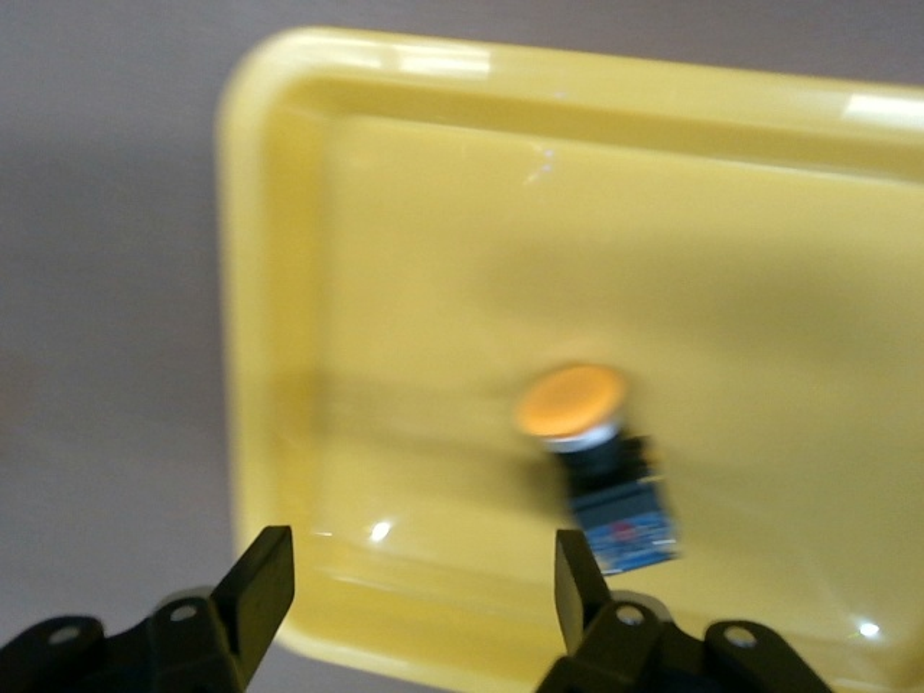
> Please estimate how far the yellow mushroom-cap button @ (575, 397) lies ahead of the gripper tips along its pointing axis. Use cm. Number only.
4.3
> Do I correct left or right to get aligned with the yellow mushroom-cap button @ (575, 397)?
right
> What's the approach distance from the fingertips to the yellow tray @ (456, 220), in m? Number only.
0.058
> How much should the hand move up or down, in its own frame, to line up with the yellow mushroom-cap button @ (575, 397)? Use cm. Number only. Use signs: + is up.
3.7
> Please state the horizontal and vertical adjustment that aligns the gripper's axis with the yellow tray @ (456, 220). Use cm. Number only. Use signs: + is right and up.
(0.8, 10.2)
